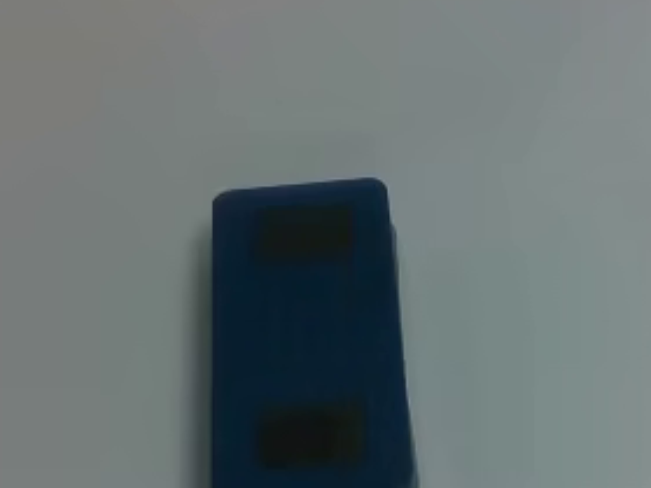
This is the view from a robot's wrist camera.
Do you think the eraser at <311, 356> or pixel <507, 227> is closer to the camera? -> the eraser at <311, 356>
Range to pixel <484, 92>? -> 19.8 inches
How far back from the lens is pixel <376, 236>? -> 16.7 inches
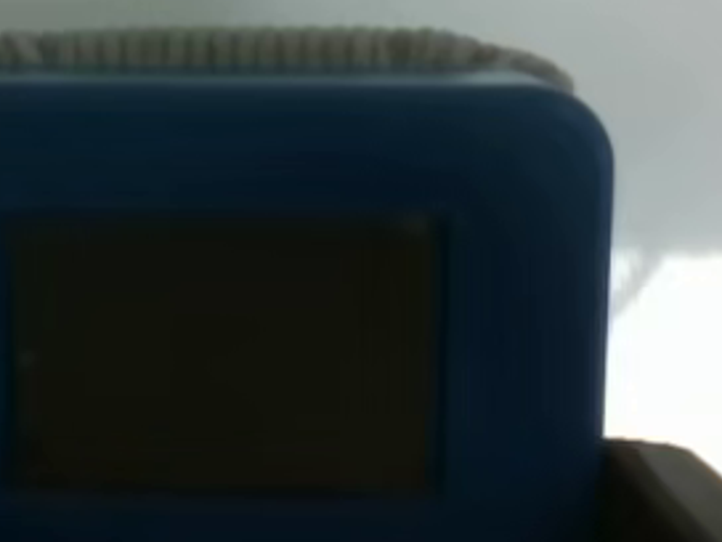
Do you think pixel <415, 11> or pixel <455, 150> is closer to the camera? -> pixel <455, 150>
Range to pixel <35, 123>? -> 4.6 inches
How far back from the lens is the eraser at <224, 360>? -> 4.7 inches
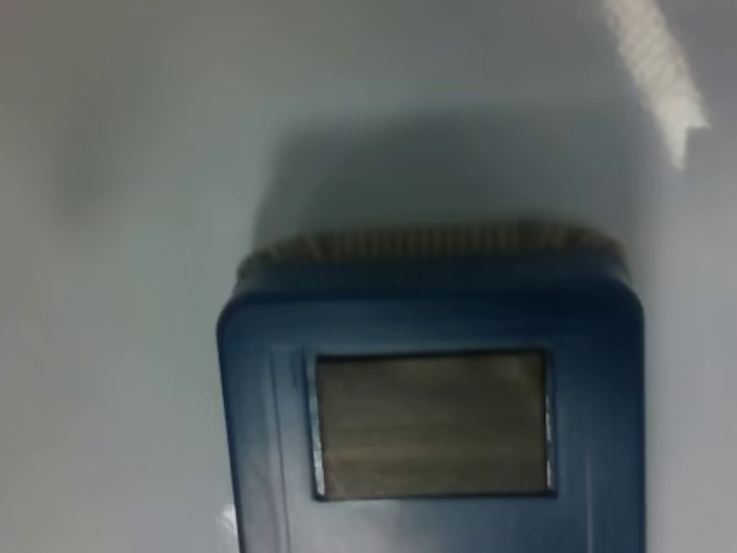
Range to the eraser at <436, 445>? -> 5.5 inches
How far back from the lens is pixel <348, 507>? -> 5.7 inches
